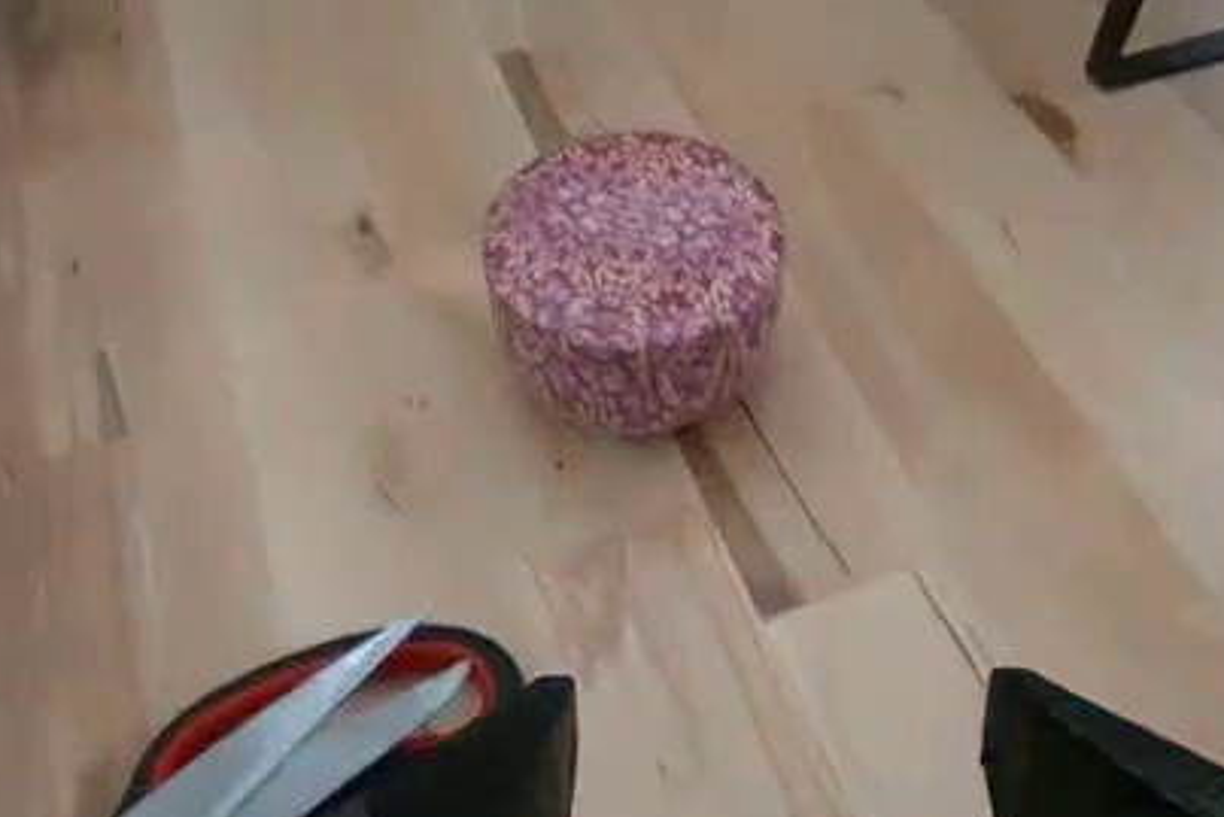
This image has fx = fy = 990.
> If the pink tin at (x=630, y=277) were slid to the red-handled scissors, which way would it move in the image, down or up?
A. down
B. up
A
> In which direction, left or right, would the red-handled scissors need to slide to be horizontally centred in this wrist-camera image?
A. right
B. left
A
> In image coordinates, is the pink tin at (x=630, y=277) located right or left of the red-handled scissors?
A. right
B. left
A
